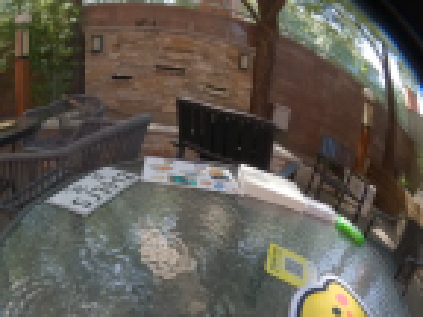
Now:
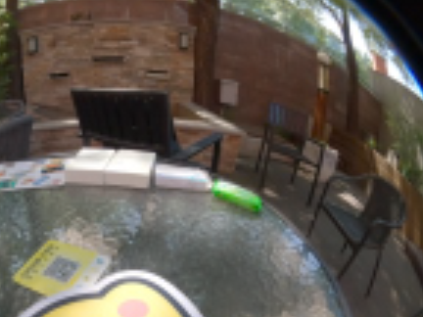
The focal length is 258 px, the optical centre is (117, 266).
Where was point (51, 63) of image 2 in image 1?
[114, 64]
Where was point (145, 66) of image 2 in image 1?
[205, 81]
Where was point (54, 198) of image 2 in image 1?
[243, 205]
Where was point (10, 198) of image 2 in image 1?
[201, 195]
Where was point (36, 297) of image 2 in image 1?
[291, 286]
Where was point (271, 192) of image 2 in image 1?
hidden
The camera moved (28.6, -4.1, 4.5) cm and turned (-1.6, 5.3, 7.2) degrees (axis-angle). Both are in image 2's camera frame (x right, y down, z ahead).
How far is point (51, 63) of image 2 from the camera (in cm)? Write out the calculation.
In image 1: (114, 64)
Lens distortion: too large to triangulate
Depth: about 284.2 cm
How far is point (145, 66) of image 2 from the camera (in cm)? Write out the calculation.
In image 1: (205, 81)
Lens distortion: too large to triangulate
Depth: about 294.4 cm
